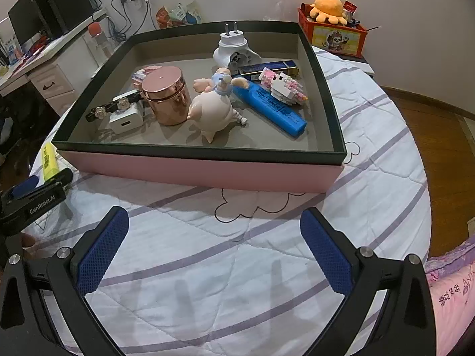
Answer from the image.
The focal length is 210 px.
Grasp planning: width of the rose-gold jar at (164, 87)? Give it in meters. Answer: Somewhere near 0.043 m.
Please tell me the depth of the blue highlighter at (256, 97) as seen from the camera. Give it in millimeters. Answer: I'd estimate 217 mm.
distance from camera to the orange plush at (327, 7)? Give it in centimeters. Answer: Estimated at 66.2 cm.
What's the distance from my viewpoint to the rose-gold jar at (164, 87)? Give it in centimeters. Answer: I'd estimate 19.2 cm.
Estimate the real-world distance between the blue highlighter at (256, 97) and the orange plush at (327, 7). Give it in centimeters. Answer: It's about 88.5 cm.
